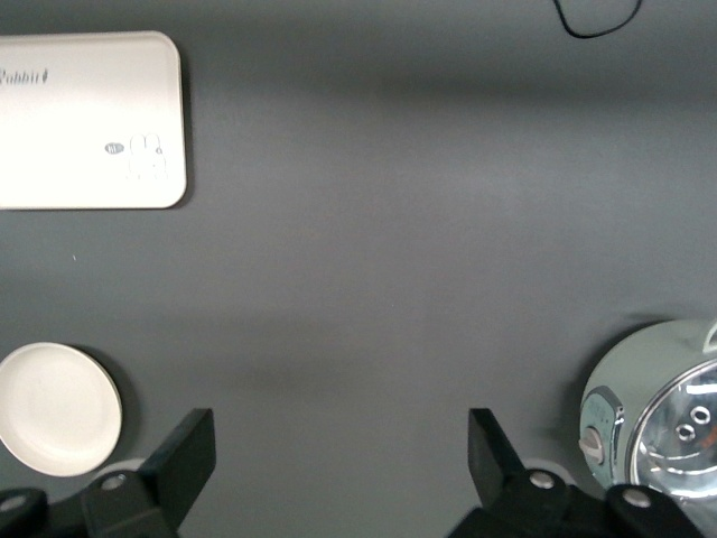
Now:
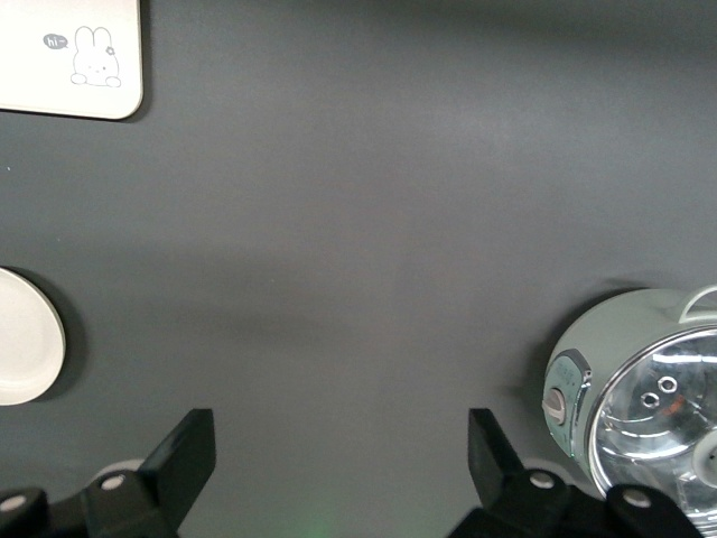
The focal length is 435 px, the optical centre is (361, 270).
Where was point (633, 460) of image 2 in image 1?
[681, 498]
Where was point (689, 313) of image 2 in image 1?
[711, 342]
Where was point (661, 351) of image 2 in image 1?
[689, 381]
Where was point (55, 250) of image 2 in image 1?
[112, 326]
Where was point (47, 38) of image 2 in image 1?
[108, 146]
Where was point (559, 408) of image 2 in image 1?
[596, 446]
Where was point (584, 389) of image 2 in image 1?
[618, 425]
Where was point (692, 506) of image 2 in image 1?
out of view
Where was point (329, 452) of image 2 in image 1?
[374, 506]
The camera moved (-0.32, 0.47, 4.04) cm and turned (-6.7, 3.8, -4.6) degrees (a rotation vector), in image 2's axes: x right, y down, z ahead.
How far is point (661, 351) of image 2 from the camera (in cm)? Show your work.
In image 1: (689, 381)
Lens distortion: small
With the camera's turn undone = (689, 381) rotated by (6.7, -3.8, 4.6) degrees = (631, 347)
Disparity in x = 631 - 661 = -30 px
Pixels from centre = 631 - 361 = 270 px
Depth = (focal length · move right - pixels from centre · move ahead) / disparity = (435 · (-0.32) - 270 · 4.04) / (-30) = (-139.2 - 1090.8) / (-30) = -1230 / (-30) = 41.0 cm
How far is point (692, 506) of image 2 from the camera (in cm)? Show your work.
In image 1: out of view, so can't triangulate
Estimated depth ≈ 48.2 cm
